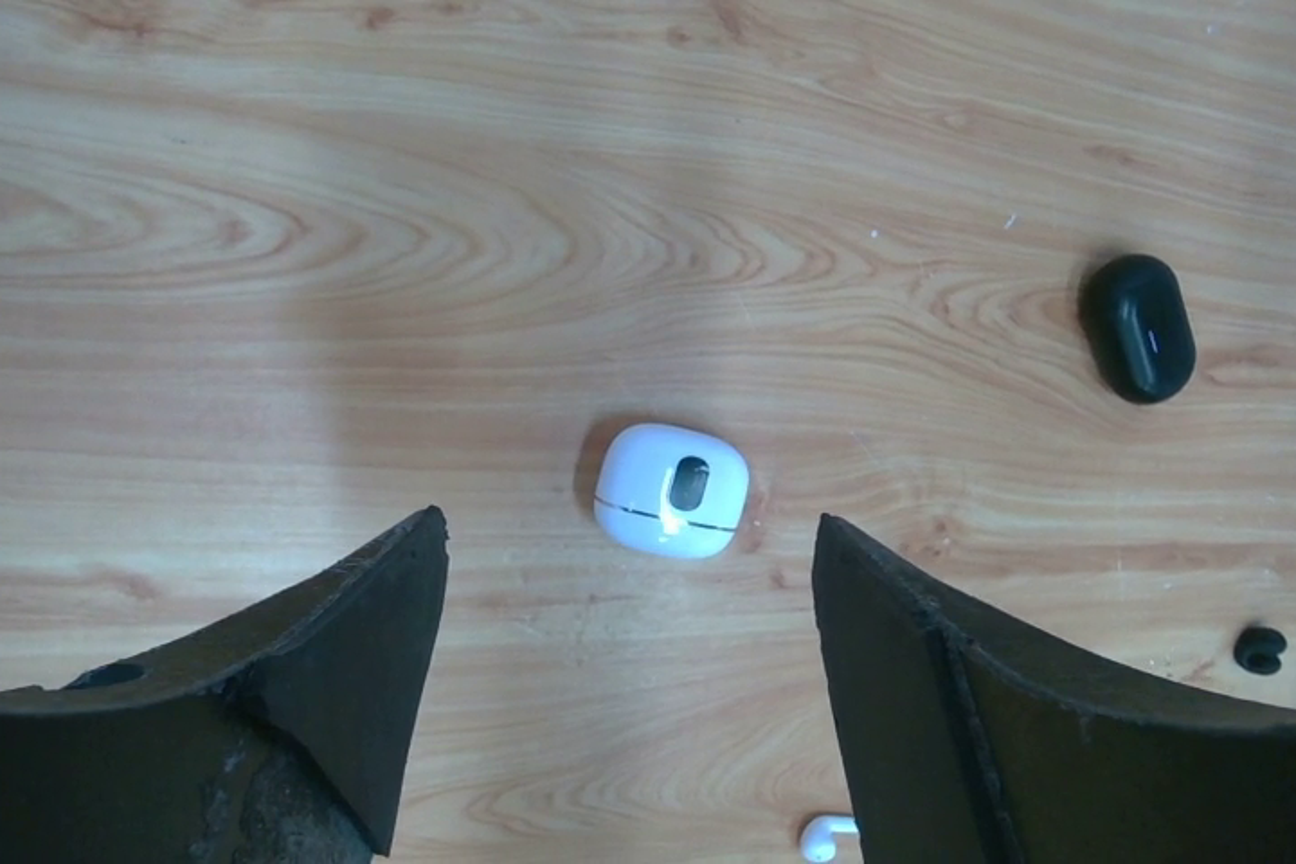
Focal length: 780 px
Prompt: open gripper how much for the white charging case @ <670, 490>? Tell me briefly.
Response: In reality, the white charging case @ <670, 490> is 5.3 centimeters wide.

Prompt: longest dimension the black pill-shaped case @ <1138, 328>
Answer in a sentence.
Response: Measured end to end, the black pill-shaped case @ <1138, 328> is approximately 6.3 centimeters.

Prompt: Tell me how far into the scene the white charging case @ <670, 490> sits, measured from the camera. Tell me briefly.
Response: The depth of the white charging case @ <670, 490> is 26.5 centimeters.

Prompt: need distance the black pill-shaped case @ <1138, 328> to the white charging case @ <670, 490>
Answer in a sentence.
Response: The distance separating the black pill-shaped case @ <1138, 328> and the white charging case @ <670, 490> is roughly 21.1 centimeters.

